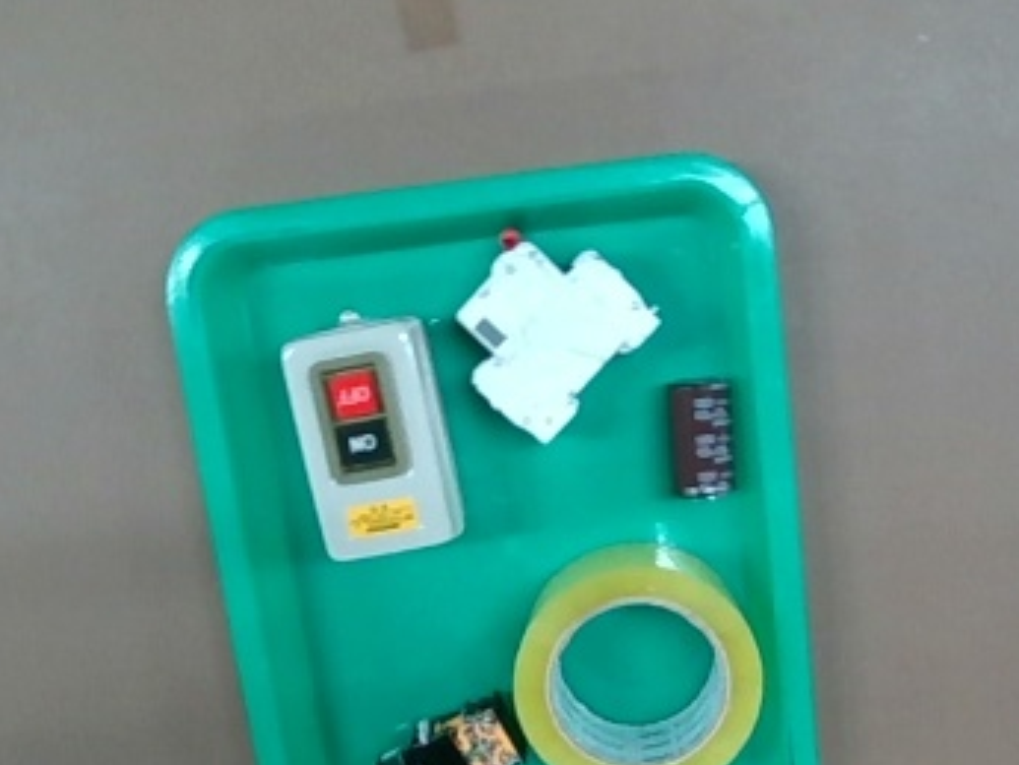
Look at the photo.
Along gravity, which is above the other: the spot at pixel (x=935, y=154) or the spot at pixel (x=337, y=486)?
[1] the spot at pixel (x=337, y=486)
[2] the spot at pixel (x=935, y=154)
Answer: [1]
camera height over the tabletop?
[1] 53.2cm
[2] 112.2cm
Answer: [1]
